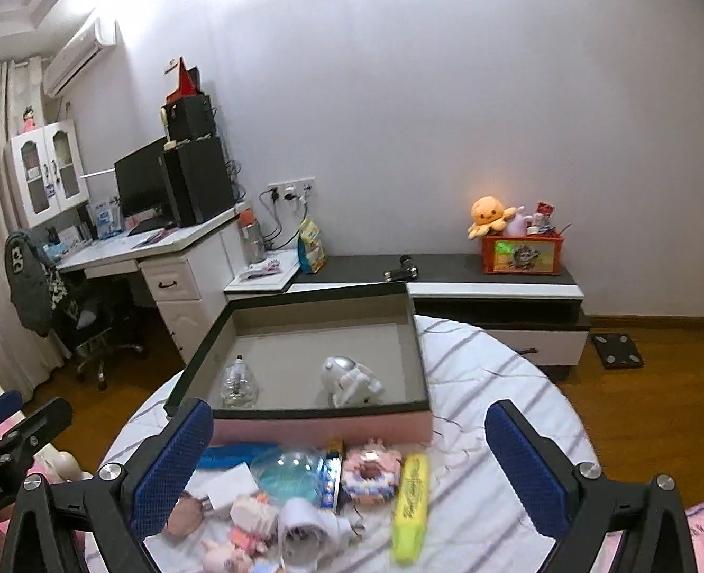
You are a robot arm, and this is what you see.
Q: Nearer to camera: point (108, 175), or point (319, 119)? Use a full sentence.
A: Comparing point (108, 175) with point (319, 119), the nearer to the camera is point (319, 119).
Q: Nearer to camera: point (225, 216), or point (533, 161)? Use a full sentence.
A: Comparing point (225, 216) with point (533, 161), the nearer to the camera is point (533, 161).
Q: What's the depth to point (482, 234) (meters)? Use a full sentence.
A: The distance between the lens and point (482, 234) is 1.15 m.
Q: Let me know the depth of point (210, 155). I need it in meters. Use a full sentence.
A: The depth of point (210, 155) is 1.28 m.
Q: How far from the camera would you say point (392, 274) is (meters)? Use a full sentence.
A: The depth of point (392, 274) is 1.24 m.
Q: Measure how far point (533, 161) and point (392, 274) are from each other. I need it in meters. Use a full sentence.
A: Measured point to point, point (533, 161) and point (392, 274) are 0.78 m apart.
Q: Could you work out the distance between point (108, 175) and point (210, 155) (meters)? Use a full sentence.
A: Going straight from point (108, 175) to point (210, 155) covers 1.13 m.
Q: How far are point (482, 234) and point (319, 119) from each other (meters)? Use a full sentence.
A: The direct distance between point (482, 234) and point (319, 119) works out to 0.83 m.
